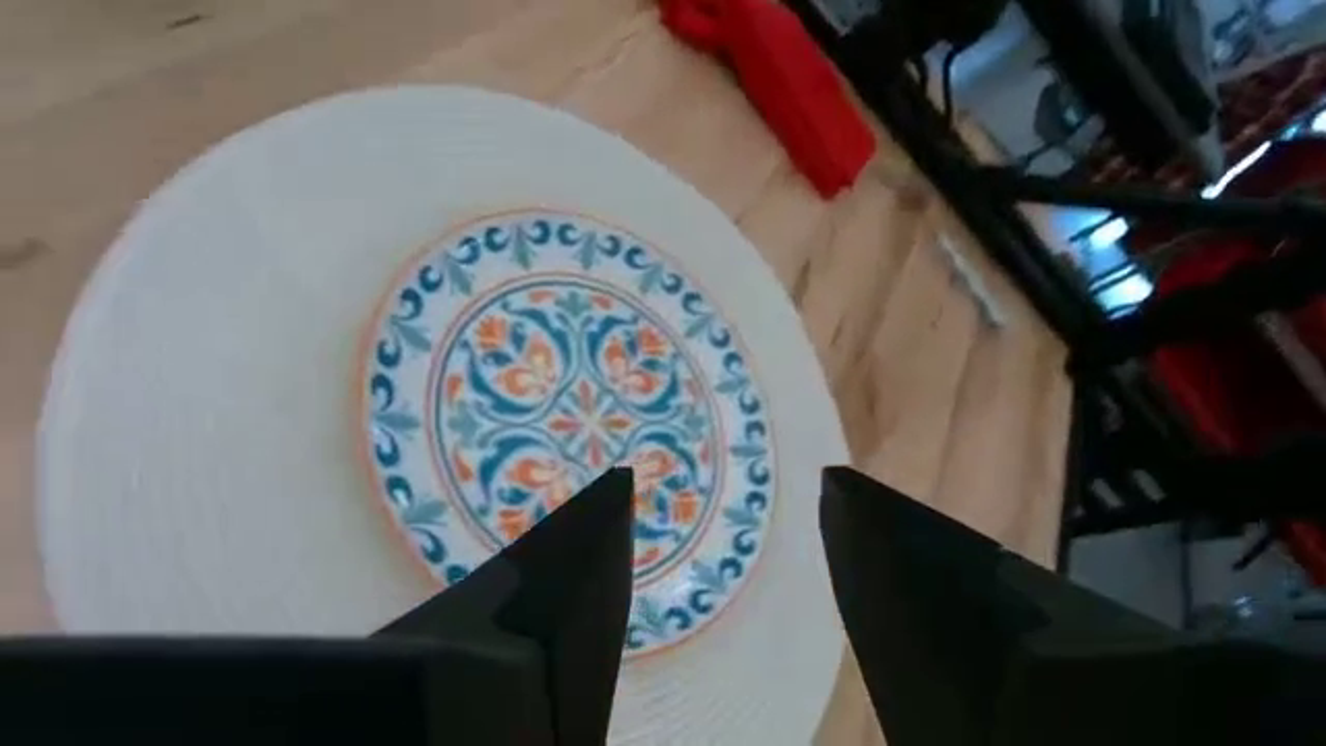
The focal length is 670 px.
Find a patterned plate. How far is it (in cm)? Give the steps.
Pixel: (554, 371)
Opposite edges: (368, 343), (774, 501)
Span in the image = √((774 − 368)² + (501 − 343)²) = 436 px
Physical span ≈ 20.4 cm
Depth = focal length × physical span / span in the image = 670 × 20.4 / 436 = 31.3 cm
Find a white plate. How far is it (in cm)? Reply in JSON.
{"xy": [218, 535], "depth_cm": 21.9}
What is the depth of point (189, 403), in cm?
22.7
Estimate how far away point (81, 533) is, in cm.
20.0
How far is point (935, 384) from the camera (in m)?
0.512
